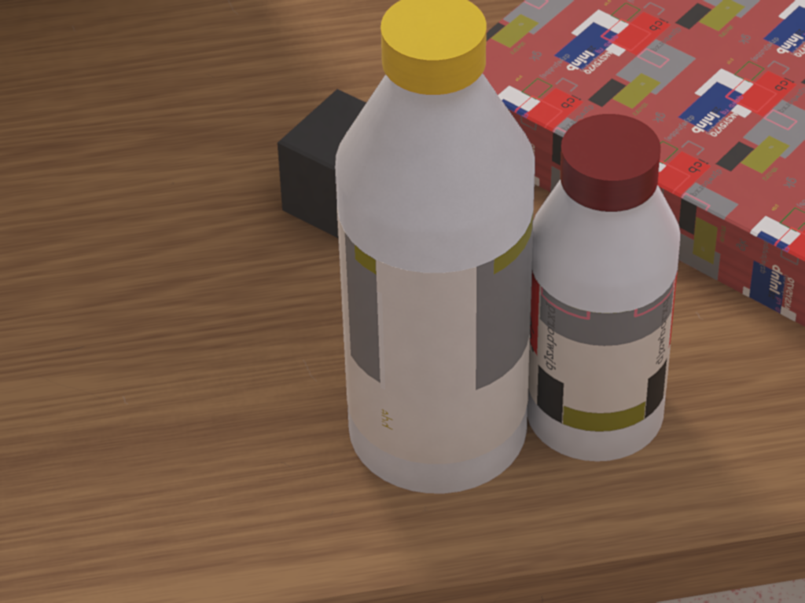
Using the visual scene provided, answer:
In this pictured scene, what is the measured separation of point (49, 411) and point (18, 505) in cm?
4.1

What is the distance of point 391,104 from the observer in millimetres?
685

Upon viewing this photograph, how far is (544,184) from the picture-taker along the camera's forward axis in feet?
2.871

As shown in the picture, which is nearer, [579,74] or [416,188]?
[416,188]

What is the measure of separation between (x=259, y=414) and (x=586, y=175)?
0.160m

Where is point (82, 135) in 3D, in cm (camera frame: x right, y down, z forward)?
(-12.2, -6.3, 90.3)

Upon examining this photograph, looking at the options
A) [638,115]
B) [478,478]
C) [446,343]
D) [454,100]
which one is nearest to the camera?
[454,100]

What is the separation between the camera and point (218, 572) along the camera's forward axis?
75.7 cm

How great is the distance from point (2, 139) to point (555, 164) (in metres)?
0.211

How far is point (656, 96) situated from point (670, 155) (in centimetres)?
3.2

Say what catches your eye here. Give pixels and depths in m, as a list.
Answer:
- bottle [435, 258]: 0.700 m

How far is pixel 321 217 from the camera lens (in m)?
0.859

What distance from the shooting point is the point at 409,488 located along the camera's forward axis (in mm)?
779

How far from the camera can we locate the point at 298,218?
0.870 meters

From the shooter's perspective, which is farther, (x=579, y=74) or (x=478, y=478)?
(x=579, y=74)

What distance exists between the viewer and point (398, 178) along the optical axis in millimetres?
689

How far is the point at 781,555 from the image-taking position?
775 mm

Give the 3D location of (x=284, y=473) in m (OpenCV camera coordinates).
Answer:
(-0.039, 0.057, 0.786)
